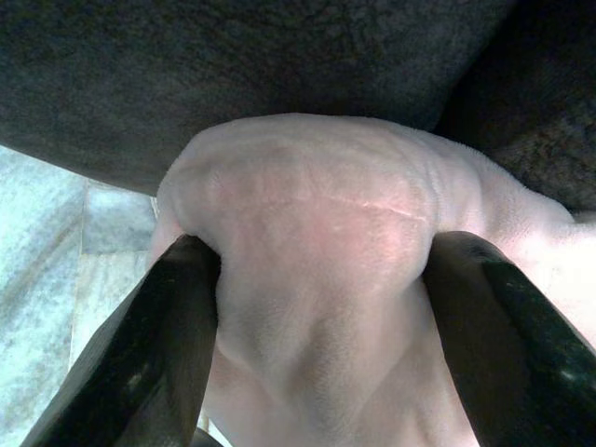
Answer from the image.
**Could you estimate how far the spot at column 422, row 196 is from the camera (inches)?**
3.1 inches.

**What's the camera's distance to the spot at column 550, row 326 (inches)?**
2.4 inches.

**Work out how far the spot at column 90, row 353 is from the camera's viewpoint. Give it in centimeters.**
6.0 centimeters.

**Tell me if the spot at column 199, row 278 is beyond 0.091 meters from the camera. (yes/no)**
No.

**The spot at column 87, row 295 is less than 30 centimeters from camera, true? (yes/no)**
No.

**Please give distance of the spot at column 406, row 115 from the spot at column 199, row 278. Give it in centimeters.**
8.5 centimeters.

